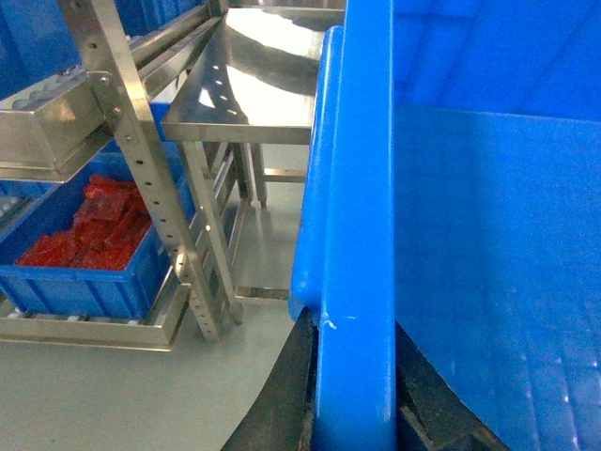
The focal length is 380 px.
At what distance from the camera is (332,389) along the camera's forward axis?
0.069 metres

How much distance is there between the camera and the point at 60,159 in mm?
508

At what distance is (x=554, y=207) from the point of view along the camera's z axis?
0.274 m

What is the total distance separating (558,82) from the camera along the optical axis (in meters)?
0.278

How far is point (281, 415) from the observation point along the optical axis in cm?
6.5

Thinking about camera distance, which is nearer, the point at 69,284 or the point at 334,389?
the point at 334,389

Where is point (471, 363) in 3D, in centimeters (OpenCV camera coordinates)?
(9.5, 7.7, 22.7)

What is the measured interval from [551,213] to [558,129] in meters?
0.080

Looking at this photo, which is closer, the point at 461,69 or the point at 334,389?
the point at 334,389

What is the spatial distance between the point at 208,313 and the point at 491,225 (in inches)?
36.30

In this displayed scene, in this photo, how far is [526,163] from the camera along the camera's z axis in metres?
0.283

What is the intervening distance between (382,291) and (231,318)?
1.206 m

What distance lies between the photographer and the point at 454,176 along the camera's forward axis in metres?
0.278

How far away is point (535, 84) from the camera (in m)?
0.281

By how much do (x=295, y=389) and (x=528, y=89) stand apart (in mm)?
306

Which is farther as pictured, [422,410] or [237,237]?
[237,237]

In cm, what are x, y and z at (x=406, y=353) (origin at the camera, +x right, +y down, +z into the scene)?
(1.9, 2.4, 7.7)
